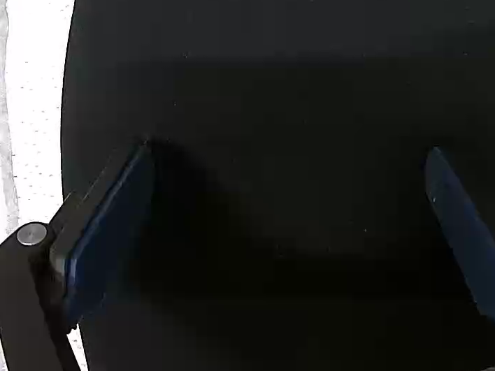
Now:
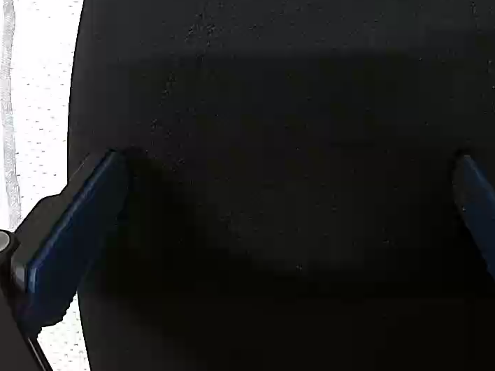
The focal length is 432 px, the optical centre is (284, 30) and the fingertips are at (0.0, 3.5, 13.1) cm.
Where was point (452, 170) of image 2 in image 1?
[424, 163]
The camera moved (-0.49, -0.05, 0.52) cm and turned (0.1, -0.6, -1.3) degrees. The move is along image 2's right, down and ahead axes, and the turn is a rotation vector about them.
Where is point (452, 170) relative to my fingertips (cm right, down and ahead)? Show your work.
Same point in image 1: (424, 163)
Lens distortion: too large to triangulate
Depth by eye ≈ 11.5 cm
Right of the camera ≈ 4.9 cm
Down from the camera ≈ 4.1 cm
Offset = (right, down, depth) − fingertips = (4.9, 4.1, 11.5) − (0.0, 3.5, 13.1) = (4.9, 0.6, -1.6) cm
Would the fingertips close on that exact spot? maybe
